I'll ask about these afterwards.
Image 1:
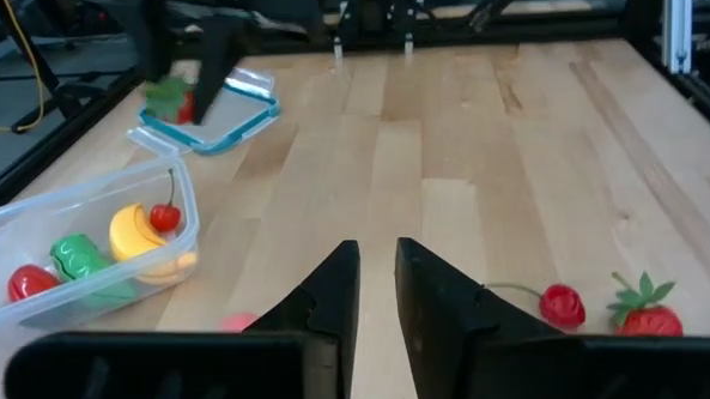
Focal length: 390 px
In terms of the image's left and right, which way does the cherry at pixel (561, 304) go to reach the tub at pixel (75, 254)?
Left.
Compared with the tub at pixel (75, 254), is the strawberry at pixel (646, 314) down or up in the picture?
Down.
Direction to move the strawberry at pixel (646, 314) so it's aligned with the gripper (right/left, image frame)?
Left.
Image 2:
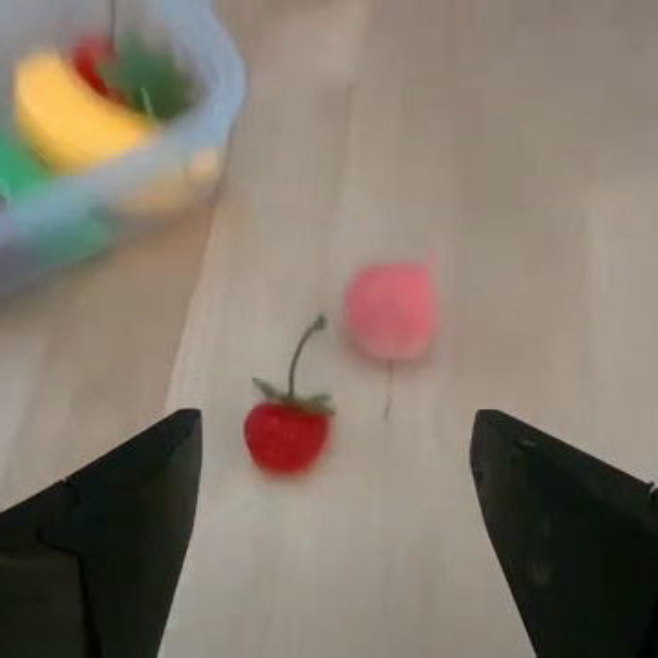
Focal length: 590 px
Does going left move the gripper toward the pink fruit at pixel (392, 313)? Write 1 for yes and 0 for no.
0
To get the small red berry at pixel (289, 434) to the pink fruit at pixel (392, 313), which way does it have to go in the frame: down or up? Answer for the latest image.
Up.
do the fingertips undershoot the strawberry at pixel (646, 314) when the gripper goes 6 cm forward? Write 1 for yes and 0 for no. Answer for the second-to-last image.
1
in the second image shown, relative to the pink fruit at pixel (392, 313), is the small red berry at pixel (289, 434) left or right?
Left.
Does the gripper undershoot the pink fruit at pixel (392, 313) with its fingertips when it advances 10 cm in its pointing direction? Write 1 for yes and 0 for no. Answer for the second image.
0
